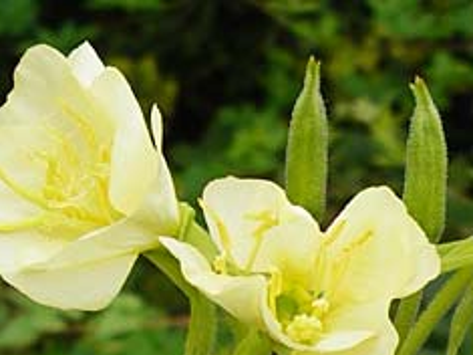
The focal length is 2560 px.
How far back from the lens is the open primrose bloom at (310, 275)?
approximately 57.8 cm
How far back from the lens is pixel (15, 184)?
approximately 60.1 cm
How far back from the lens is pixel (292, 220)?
approximately 56.1 cm
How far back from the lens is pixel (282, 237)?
approximately 56.4 cm
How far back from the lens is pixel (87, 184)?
approximately 60.1 cm
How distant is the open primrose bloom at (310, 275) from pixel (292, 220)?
approximately 2.0 cm
